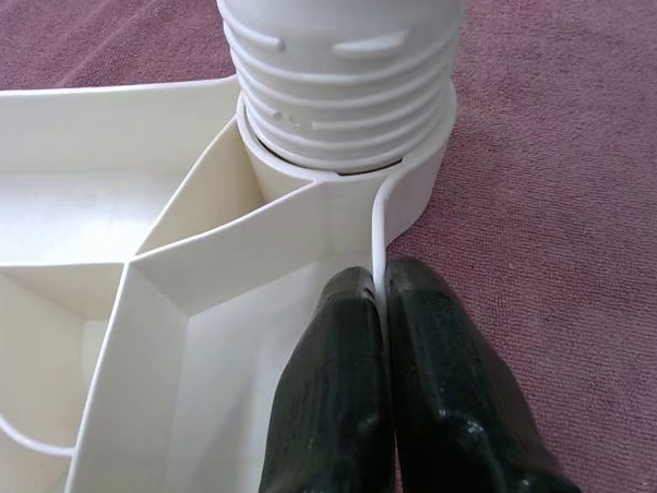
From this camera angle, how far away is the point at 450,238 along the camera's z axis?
0.16 m

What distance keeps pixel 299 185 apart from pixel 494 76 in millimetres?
127

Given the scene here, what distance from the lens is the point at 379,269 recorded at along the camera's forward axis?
9.7cm

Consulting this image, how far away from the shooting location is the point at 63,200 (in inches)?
7.91

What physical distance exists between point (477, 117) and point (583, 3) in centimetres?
9.4

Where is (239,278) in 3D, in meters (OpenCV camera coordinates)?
(-0.029, 0.011, 0.147)

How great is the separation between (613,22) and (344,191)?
178 mm

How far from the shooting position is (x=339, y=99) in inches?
3.95

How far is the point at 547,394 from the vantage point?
0.13 meters

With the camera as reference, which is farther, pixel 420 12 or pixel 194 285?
pixel 194 285

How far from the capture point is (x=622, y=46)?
0.645 feet

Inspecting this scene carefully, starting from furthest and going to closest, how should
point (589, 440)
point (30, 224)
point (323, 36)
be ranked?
point (30, 224)
point (589, 440)
point (323, 36)

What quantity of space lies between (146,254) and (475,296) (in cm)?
10.3

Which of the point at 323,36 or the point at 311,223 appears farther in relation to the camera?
the point at 311,223

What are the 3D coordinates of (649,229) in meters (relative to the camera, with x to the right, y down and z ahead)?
(0.111, -0.006, 0.150)

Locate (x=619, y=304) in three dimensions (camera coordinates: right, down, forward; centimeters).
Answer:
(9.3, 1.9, 13.8)

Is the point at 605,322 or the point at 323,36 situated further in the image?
the point at 605,322

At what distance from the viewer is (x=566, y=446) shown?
0.12m

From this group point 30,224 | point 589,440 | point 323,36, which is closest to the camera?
point 323,36

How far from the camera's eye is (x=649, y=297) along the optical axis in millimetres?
138

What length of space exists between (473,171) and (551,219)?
0.112ft

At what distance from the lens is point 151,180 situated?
0.20 m

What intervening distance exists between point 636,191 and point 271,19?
144 millimetres
